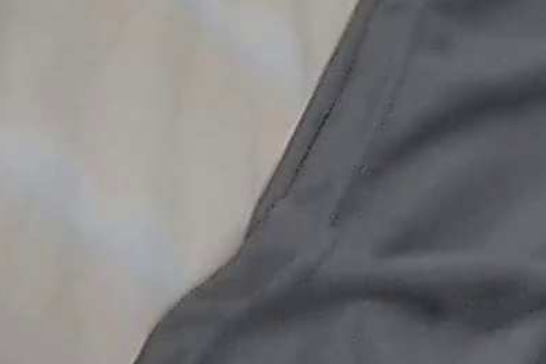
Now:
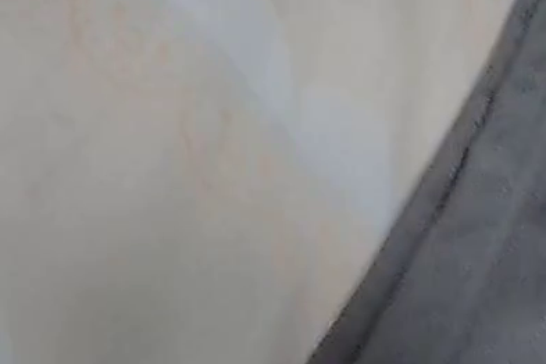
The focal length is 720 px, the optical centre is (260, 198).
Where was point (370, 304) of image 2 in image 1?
[306, 135]
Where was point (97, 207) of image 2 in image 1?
[127, 87]
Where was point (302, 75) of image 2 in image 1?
[232, 2]
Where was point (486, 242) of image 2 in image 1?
[371, 90]
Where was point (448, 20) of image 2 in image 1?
out of view
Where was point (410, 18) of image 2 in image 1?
out of view
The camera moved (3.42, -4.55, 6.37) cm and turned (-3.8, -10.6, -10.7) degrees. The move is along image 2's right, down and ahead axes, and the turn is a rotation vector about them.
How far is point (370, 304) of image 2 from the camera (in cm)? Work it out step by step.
In image 1: (306, 135)
Lens distortion: small
Without the rotation = (306, 135) rotated by (3.8, 10.6, 10.7) degrees = (459, 107)
Disparity in y = 107 - 304 = -197 px
Pixels from centre = 107 - 198 = -91 px
Depth = (focal length * move down - pixels from centre * move ahead) / disparity = (720 * (-4.55) - (-91) * 6.37) / (-197) = (-3276 - (-579.67)) / (-197) = -2696.33 / (-197) = 13.7 cm
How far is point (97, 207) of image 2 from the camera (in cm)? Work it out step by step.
In image 1: (127, 87)
Lens distortion: small
Without the rotation = (127, 87) rotated by (3.8, 10.6, 10.7) degrees = (287, 29)
Disparity in x = 287 - 97 = 190 px
Pixels from centre = 287 - 260 = 27 px
Depth = (focal length * move right - pixels from centre * move ahead) / disparity = (720 * 3.42 - 27 * 6.37) / 190 = (2462.4 - 171.99) / 190 = 2290.41 / 190 = 12.1 cm
